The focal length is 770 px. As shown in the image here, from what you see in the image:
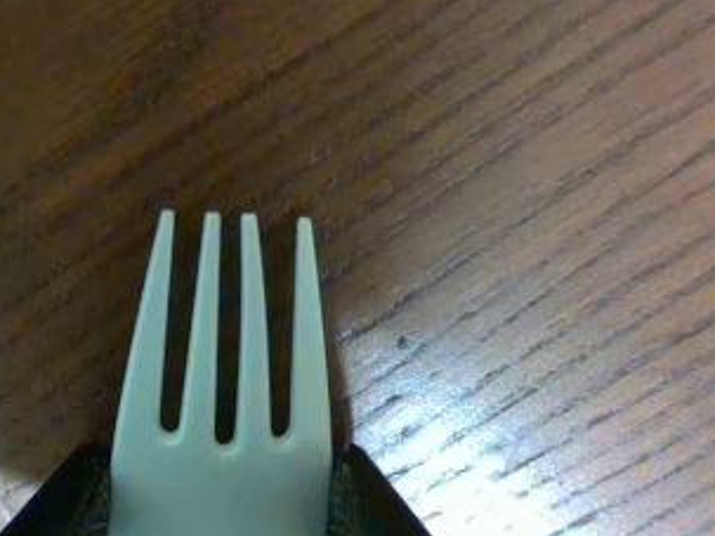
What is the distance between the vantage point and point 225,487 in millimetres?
87

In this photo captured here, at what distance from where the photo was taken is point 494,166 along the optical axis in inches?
3.45

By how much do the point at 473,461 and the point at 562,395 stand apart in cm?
1.4

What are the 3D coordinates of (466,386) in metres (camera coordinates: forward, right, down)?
(0.097, 0.012, 0.014)

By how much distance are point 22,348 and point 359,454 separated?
4.2 centimetres

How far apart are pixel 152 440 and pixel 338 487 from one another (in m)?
0.02

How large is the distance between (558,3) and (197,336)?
0.171 ft

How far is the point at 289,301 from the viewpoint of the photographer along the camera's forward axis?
89 millimetres

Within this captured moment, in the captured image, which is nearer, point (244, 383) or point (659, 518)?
point (244, 383)

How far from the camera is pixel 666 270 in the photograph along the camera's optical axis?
9.5 cm

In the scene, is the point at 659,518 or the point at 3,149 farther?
the point at 659,518

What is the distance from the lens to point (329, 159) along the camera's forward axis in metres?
0.08

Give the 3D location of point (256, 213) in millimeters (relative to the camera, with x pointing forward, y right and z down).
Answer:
(85, -12, -6)

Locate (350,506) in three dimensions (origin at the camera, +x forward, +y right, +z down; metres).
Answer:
(0.080, -0.001, 0.024)

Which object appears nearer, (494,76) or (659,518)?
(494,76)

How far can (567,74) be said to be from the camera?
0.09 m

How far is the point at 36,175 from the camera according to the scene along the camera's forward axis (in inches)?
3.15

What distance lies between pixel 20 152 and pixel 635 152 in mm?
67

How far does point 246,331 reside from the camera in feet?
0.28

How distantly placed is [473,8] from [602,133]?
2.0 centimetres

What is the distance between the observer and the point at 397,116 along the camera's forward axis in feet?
0.28
